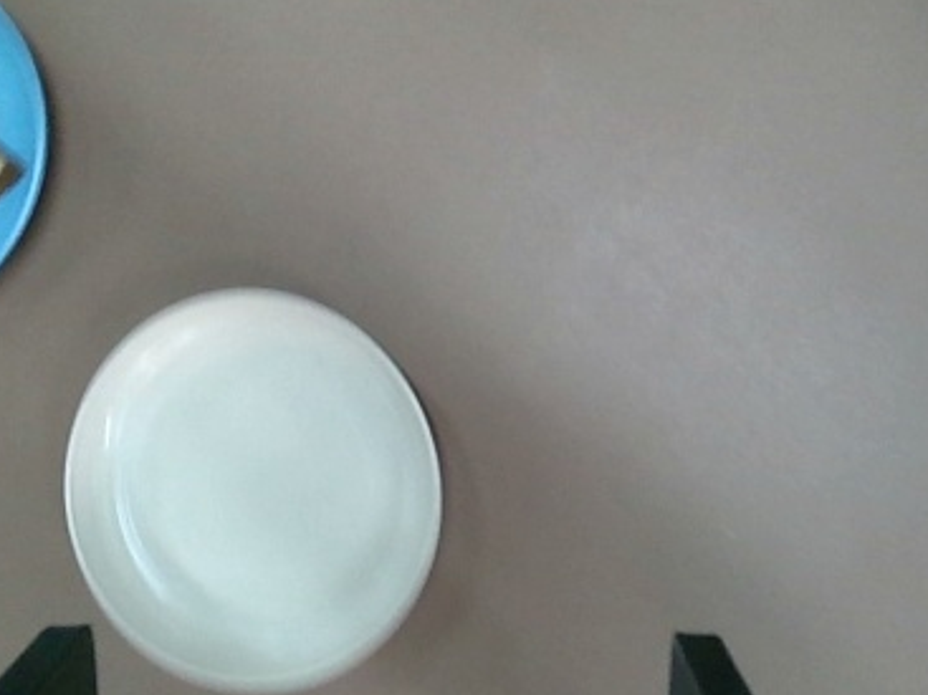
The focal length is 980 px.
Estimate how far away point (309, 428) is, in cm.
50.4
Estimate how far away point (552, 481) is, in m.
0.491
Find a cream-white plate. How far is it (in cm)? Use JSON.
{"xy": [251, 483], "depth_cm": 50.9}
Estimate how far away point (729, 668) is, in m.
0.133
